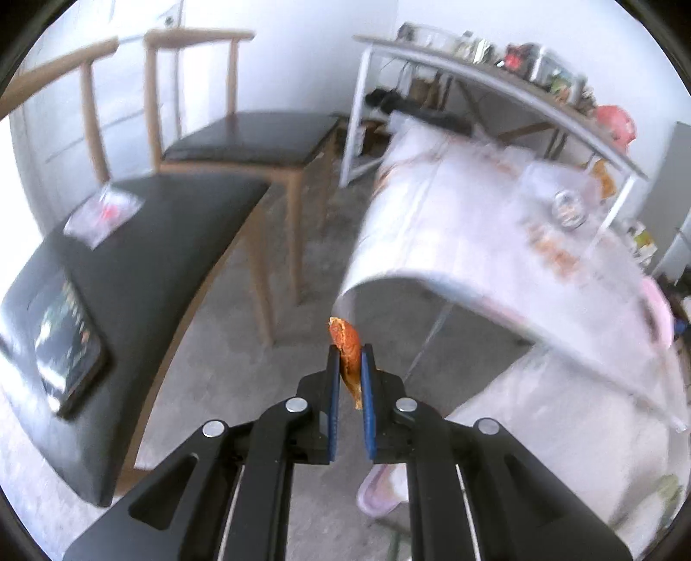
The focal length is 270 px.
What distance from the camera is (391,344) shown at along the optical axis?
2.243 feet

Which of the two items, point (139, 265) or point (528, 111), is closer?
point (139, 265)

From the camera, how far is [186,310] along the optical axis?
0.200 metres

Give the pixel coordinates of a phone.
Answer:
(64, 337)

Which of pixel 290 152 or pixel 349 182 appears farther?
pixel 349 182

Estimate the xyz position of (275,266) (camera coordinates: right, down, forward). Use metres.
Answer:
(-0.217, -0.072, 0.814)

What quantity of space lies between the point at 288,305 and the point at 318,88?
138.2 cm

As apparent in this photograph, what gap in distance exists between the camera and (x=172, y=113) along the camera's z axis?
34.77 inches

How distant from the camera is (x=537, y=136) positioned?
1295 mm

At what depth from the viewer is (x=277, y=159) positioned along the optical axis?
41.8 centimetres

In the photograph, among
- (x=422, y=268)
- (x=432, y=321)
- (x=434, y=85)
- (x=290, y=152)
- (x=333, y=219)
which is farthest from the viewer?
(x=434, y=85)

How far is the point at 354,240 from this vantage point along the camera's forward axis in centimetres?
94.9

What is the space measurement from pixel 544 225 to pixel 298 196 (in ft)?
1.393

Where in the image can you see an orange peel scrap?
[349, 349]

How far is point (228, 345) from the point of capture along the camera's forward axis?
61.7cm

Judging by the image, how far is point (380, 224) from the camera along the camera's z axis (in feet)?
0.718

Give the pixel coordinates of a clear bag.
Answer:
(103, 212)

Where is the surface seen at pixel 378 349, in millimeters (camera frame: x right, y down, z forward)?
(86, 156, 668)

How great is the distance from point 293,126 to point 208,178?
34.2 cm

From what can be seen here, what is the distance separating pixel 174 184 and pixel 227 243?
0.507ft

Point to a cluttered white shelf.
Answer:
(497, 77)
